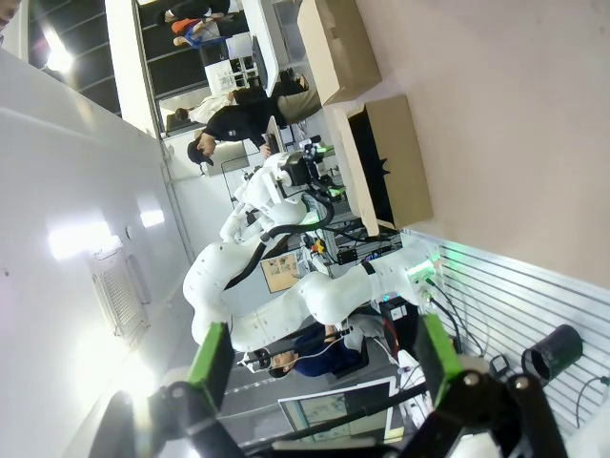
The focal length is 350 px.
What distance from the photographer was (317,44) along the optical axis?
68.7cm

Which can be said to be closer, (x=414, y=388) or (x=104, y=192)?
(x=414, y=388)

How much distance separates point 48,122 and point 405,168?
9.539 feet

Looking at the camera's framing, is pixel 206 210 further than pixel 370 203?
Yes

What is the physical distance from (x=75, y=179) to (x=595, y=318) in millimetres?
3297

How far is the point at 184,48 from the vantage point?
200.86 inches

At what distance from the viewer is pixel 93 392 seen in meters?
1.749

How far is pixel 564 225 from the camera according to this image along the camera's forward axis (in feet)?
1.048

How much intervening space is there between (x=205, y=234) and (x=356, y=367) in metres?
3.853

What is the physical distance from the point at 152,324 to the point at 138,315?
287 mm

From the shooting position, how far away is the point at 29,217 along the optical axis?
1.707 m

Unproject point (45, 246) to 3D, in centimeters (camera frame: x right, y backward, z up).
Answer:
(-171.6, -182.0, -6.9)

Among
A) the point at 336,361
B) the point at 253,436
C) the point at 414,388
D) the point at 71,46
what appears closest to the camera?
the point at 414,388

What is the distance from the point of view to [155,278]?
372.6 centimetres

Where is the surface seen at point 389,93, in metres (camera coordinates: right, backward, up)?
(0.170, -0.641, 0.287)

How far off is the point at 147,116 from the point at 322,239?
4207mm

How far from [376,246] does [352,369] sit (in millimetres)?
1177

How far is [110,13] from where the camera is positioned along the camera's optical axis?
4.385 m

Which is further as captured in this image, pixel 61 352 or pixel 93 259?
pixel 93 259

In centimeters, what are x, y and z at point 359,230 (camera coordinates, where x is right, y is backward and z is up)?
(44.0, -275.2, 4.6)

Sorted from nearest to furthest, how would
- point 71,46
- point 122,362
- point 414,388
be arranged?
1. point 414,388
2. point 122,362
3. point 71,46

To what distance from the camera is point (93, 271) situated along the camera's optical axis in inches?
93.46

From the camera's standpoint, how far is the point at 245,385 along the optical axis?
409.1 cm
